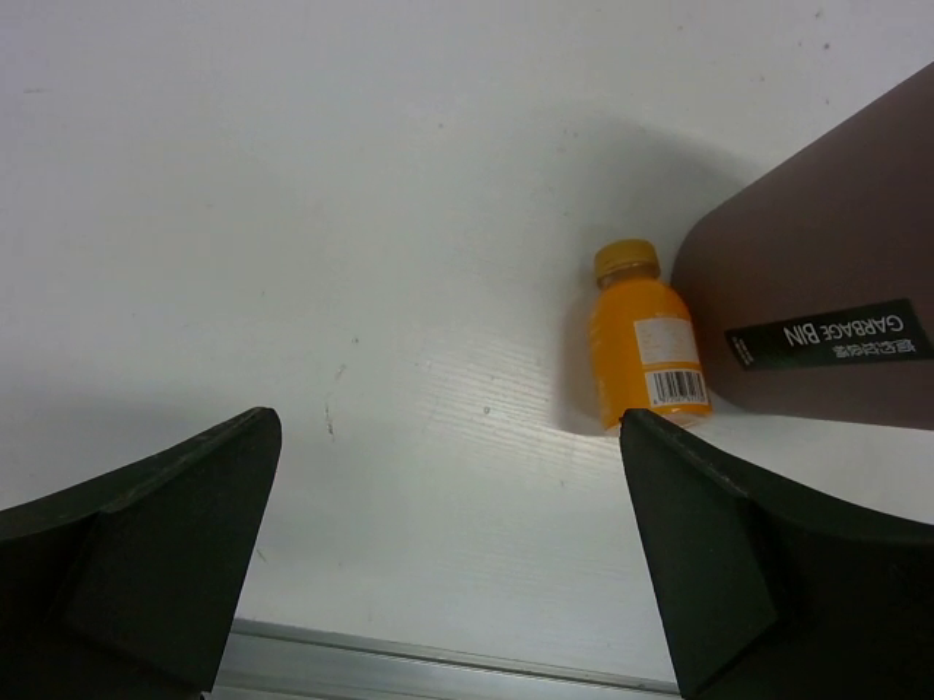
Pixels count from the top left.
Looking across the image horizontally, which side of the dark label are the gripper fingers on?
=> left
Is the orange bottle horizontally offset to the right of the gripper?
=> yes
